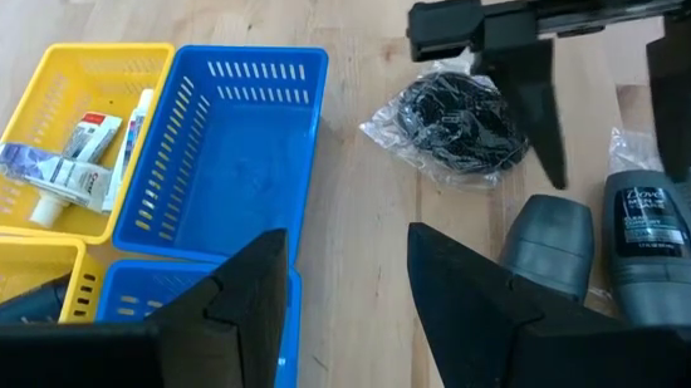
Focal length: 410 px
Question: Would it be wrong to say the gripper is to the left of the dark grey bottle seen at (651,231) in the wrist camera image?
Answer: no

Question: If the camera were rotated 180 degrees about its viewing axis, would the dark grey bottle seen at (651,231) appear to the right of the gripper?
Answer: no

